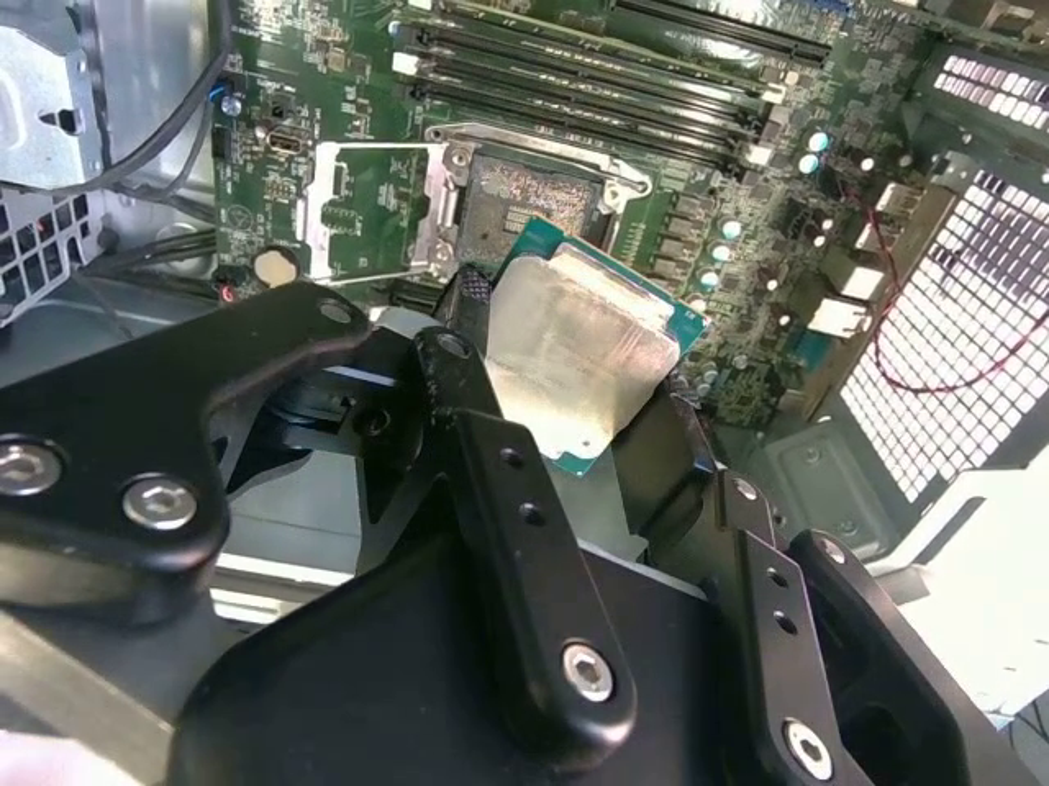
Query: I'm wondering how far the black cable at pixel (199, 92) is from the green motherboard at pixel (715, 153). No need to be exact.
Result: Close to 0.21 meters.
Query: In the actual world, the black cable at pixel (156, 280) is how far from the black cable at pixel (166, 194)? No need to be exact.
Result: Around 0.05 meters.
